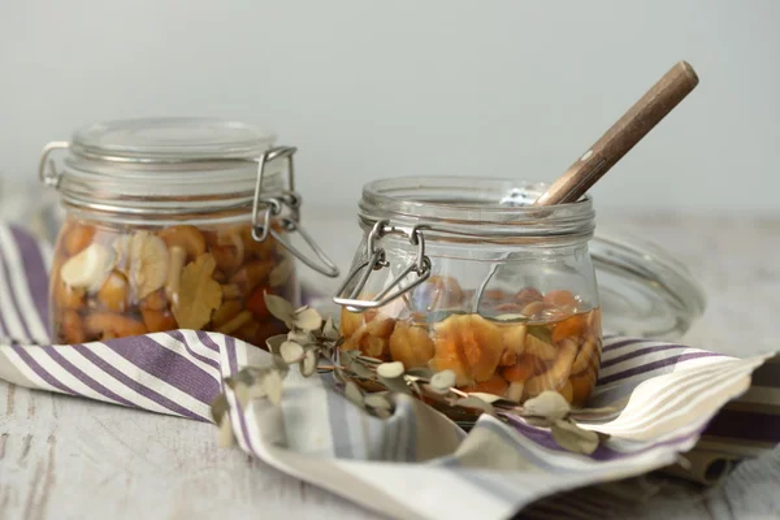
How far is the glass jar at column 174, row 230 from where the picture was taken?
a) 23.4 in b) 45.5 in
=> a) 23.4 in
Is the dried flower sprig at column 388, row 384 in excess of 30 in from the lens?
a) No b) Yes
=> a) No
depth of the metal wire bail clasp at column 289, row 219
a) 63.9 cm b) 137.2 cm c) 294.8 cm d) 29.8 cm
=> a) 63.9 cm
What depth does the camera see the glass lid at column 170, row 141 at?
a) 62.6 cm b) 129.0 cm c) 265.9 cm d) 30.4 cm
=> a) 62.6 cm
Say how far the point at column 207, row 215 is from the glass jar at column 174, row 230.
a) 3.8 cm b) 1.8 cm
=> b) 1.8 cm
